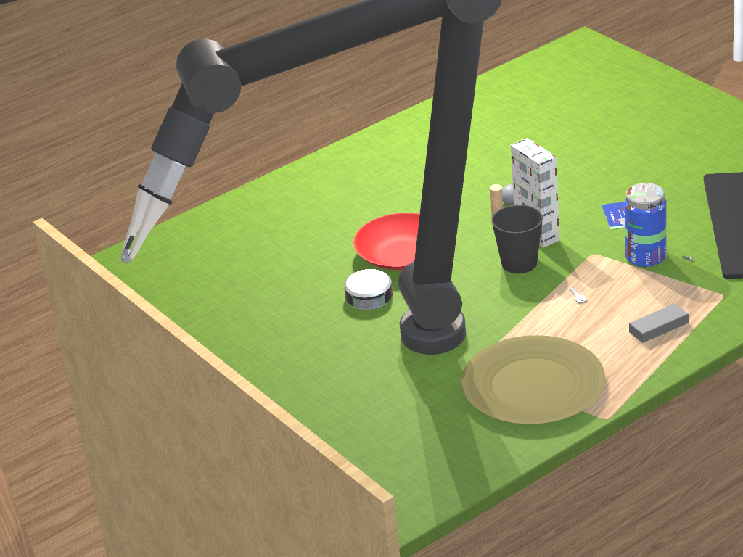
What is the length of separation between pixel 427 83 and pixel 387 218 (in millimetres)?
2219

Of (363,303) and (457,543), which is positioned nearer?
(363,303)

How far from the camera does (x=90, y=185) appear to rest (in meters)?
5.50

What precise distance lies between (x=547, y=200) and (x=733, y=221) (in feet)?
1.15

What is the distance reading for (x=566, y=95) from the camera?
4.03 meters

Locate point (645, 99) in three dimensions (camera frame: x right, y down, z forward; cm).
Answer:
(56.2, -36.7, 398.8)

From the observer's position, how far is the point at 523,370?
327.7cm

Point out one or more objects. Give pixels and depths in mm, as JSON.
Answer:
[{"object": "card", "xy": [614, 215], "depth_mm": 3647}, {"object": "plate", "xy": [532, 379], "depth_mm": 3254}]

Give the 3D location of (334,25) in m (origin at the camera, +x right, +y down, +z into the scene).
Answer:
(-0.058, -0.396, 3.036)

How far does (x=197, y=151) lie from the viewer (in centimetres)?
310.2

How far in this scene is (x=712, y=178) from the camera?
3702 millimetres

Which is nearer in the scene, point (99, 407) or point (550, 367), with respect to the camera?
point (550, 367)

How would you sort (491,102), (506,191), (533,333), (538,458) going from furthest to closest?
(491,102)
(506,191)
(533,333)
(538,458)

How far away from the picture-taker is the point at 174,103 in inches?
121.81

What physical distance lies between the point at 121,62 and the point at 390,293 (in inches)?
111.45

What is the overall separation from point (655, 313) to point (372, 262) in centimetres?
52.7

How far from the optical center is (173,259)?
365.4 centimetres

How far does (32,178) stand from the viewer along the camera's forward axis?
555.7cm
